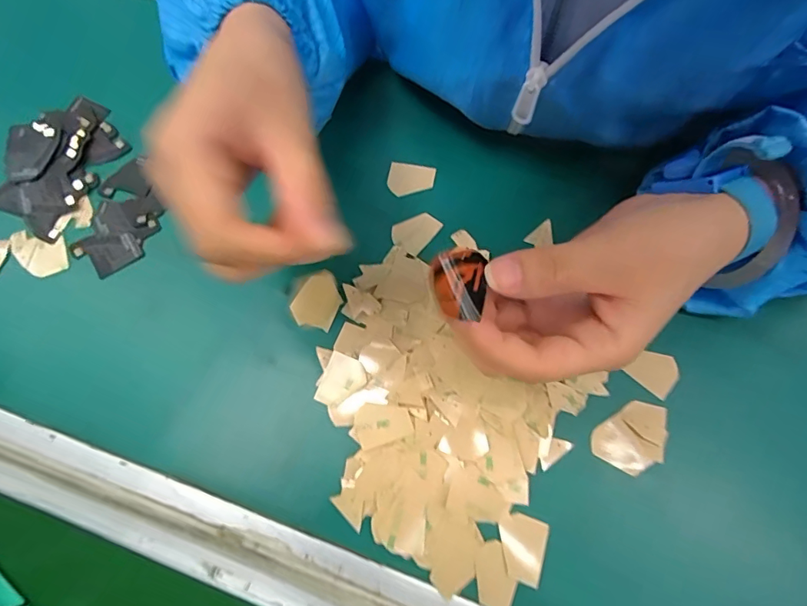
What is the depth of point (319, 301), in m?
0.278
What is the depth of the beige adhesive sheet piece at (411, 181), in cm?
30.5
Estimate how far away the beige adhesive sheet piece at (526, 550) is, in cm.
23.8
